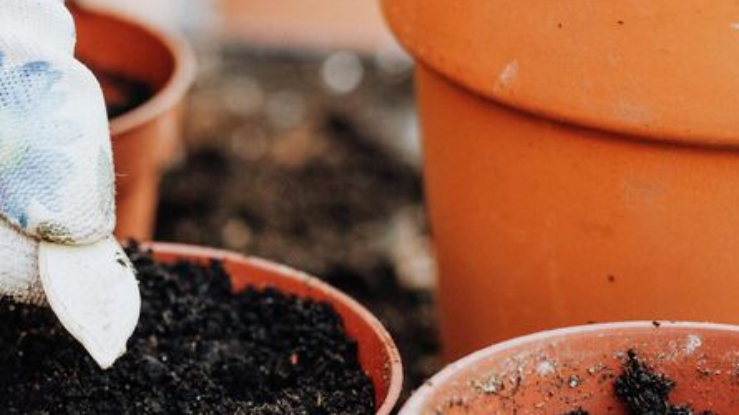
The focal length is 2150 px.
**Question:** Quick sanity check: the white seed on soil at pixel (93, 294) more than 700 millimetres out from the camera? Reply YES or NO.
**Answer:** NO

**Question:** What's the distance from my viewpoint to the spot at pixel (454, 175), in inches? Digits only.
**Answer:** 13.8

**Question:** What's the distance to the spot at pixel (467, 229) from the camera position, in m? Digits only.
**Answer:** 0.352

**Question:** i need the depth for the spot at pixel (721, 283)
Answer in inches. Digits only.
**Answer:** 12.8

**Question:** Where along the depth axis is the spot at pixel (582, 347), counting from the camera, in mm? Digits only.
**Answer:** 302

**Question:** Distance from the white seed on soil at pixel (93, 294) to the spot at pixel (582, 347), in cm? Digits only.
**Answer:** 6.9

